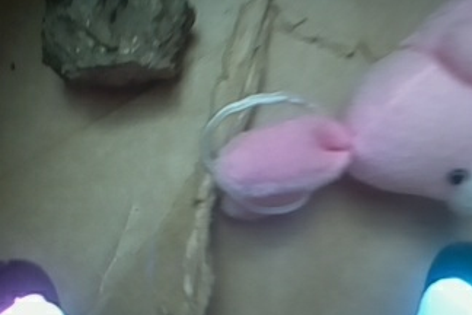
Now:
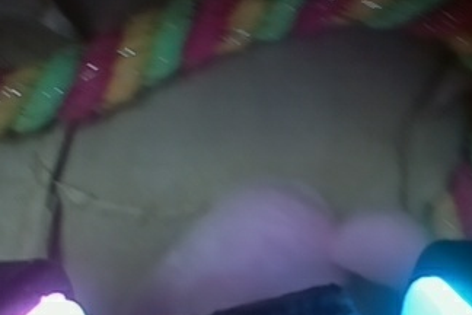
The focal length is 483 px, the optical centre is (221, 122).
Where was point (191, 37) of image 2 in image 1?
out of view
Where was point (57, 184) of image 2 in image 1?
[272, 3]
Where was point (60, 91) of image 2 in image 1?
out of view
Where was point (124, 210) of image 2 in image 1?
[333, 39]
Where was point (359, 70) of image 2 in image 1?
out of view
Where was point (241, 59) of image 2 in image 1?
out of view
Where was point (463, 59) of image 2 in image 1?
out of view
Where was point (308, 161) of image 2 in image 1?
out of view
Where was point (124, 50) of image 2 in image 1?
out of view
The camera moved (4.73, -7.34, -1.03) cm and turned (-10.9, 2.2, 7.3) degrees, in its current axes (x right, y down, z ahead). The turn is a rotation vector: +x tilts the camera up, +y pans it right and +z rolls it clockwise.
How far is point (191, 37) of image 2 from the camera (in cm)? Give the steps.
Same point in image 1: out of view, so can't triangulate
Depth ≈ 11.5 cm
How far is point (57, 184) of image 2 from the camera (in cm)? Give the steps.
Same point in image 1: (272, 3)
Lens distortion: small
Without the rotation = (272, 3) rotated by (10.9, -2.2, -7.3) degrees = (234, -105)
Shift in y = -105 − 184 = -289 px
Pixels from centre = -105 − 122 = -227 px
Depth = (focal length × move down − pixels from centre × move ahead) / shift = (483 × (-7.34) − (-227) × (-1.03)) / (-289) = (-3545.22 − 233.81) / (-289) = -3779.03 / (-289) = 13.1 cm
